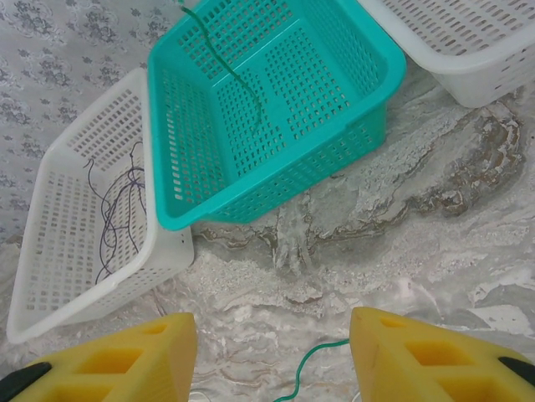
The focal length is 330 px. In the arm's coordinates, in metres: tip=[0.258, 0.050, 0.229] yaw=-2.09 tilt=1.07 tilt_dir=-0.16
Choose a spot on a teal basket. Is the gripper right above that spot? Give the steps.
Teal basket: at (322, 67)
Going straight down, the gripper lands at: (423, 362)
Error right in the image ~ -0.038 m
Error up in the image ~ 0.351 m
Image right, in the arm's axes = (cos(yaw), sin(yaw)) = (cos(-2.09), sin(-2.09)) = (-0.496, -0.868)
Image up, in the arm's axes = (-sin(yaw), cos(yaw)) = (0.868, -0.496)
Move = error right * image right + error up * image up = -0.038 * (-0.496, -0.868) + 0.351 * (0.868, -0.496) = (0.324, -0.141) m
New position = tip + move = (0.258, 0.050) + (0.324, -0.141) = (0.582, -0.091) m
Length of the move = sqrt(0.324**2 + (-0.141)**2) = 0.353 m
Lined up (within 0.02 m)? 0.353 >= 0.02, so no
